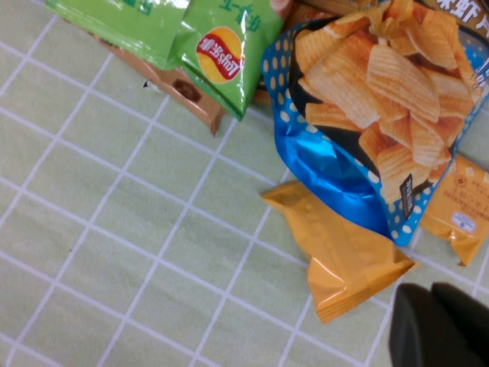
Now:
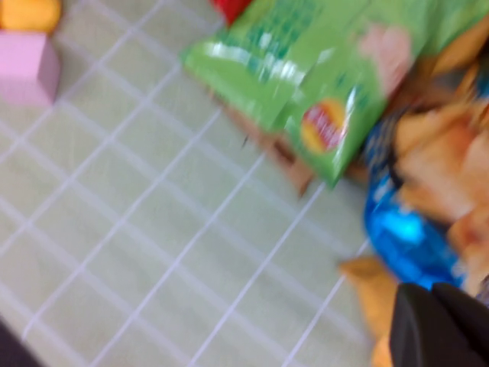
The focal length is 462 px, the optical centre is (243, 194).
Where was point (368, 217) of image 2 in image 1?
[280, 144]
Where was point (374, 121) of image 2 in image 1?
[271, 41]
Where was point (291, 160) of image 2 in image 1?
[196, 98]
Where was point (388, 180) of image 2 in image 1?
[291, 103]
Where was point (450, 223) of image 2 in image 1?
[357, 135]
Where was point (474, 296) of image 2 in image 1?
[389, 202]
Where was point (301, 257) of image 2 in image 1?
[224, 195]
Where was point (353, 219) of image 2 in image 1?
[270, 148]
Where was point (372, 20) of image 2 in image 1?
out of view
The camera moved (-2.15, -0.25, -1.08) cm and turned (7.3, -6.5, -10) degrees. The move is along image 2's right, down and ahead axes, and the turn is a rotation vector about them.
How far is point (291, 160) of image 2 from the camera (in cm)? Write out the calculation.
Match in image 1: (196, 98)
Lens distortion: small
Without the rotation = (196, 98) rotated by (-7.3, 6.5, 10) degrees = (261, 156)
Disparity in x = 261 - 291 = -30 px
Pixels from centre = 261 - 243 = 18 px
Depth = (focal length · move right - pixels from centre · move ahead) / disparity = (462 · (-2.15) - 18 · (-1.08)) / (-30) = (-993.3 - (-19.44)) / (-30) = -973.86 / (-30) = 32.5 cm
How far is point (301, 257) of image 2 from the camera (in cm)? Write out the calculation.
Match in image 1: (224, 195)
Lens distortion: small
Without the rotation = (224, 195) rotated by (-7.3, 6.5, 10) degrees = (271, 255)
Disparity in x = 271 - 301 = -30 px
Pixels from centre = 271 - 243 = 28 px
Depth = (focal length · move right - pixels from centre · move ahead) / disparity = (462 · (-2.15) - 28 · (-1.08)) / (-30) = (-993.3 - (-30.24)) / (-30) = -963.06 / (-30) = 32.1 cm
